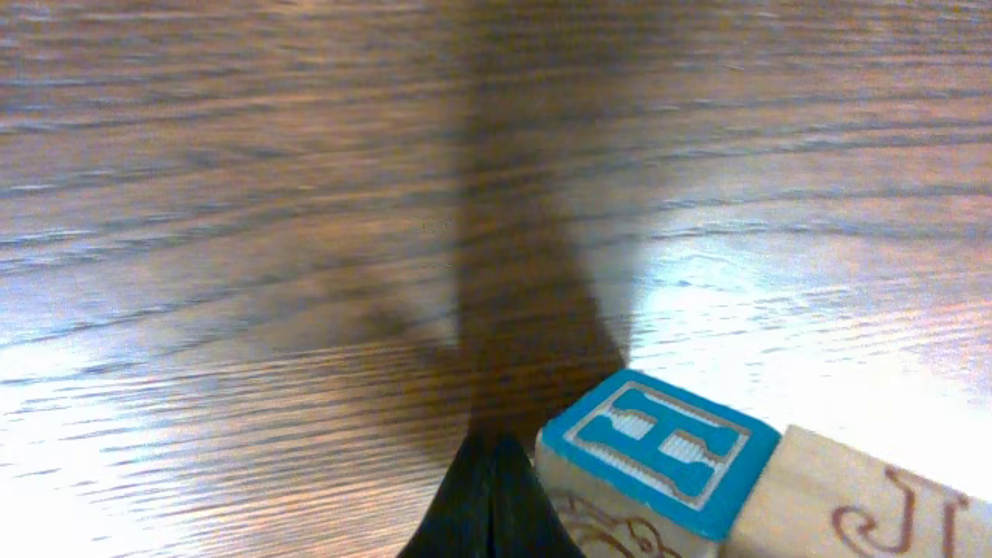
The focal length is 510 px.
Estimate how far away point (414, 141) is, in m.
0.07
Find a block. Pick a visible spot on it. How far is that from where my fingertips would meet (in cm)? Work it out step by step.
Where the fingertips would meet: at (492, 458), depth ≈ 9.5 cm
Block: at (653, 456), depth ≈ 7.8 cm
Forward = object depth − fingertip depth = 7.8 − 9.5 = -1.7 cm
Right of the fingertips ≈ 2.5 cm
Down from the fingertips ≈ -0.6 cm
Distance = √(forward² + right² + down²) = √((-1.7)² + 2.5² + (-0.6)²) = 3.1 cm
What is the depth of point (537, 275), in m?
0.09
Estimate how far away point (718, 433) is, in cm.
8.2
